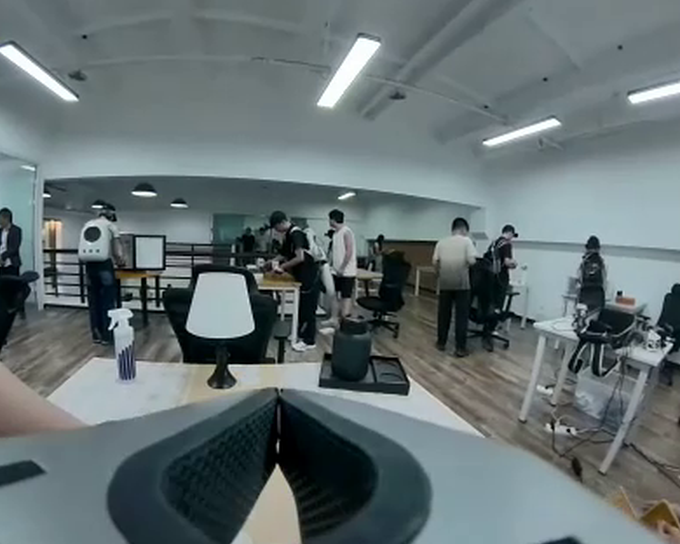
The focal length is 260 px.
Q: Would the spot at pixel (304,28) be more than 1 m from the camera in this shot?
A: yes
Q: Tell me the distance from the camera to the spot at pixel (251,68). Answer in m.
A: about 2.84 m
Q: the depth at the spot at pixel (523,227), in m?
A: about 4.30 m
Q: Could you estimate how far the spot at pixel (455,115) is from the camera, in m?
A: about 3.82 m
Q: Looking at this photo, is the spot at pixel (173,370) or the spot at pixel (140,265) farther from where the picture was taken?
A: the spot at pixel (140,265)
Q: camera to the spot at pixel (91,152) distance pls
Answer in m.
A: about 2.51 m
